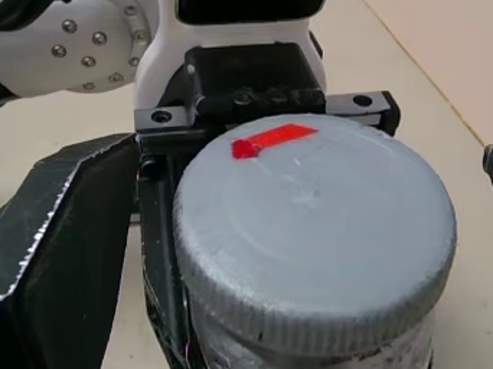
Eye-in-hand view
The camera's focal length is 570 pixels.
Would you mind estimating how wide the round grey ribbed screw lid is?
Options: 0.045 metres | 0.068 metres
0.045 metres
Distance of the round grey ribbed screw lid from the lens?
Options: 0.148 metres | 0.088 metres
0.088 metres
